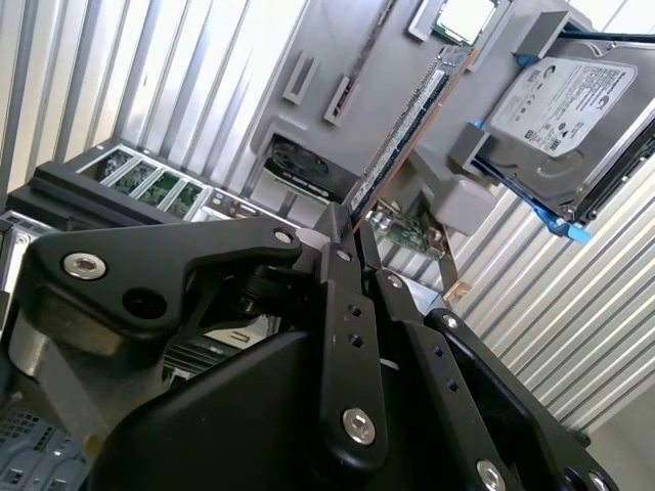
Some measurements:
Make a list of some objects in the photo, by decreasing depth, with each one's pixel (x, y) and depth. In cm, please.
- green circuit board: [405, 231]; 33.1 cm
- blue plastic clip: [523, 60]; 32.2 cm
- green circuit board: [156, 192]; 30.8 cm
- green circuit board: [179, 208]; 30.8 cm
- green circuit board: [132, 179]; 30.7 cm
- black graphics card: [303, 172]; 29.5 cm
- silver hard drive: [576, 121]; 24.7 cm
- blue plastic clip: [556, 225]; 23.7 cm

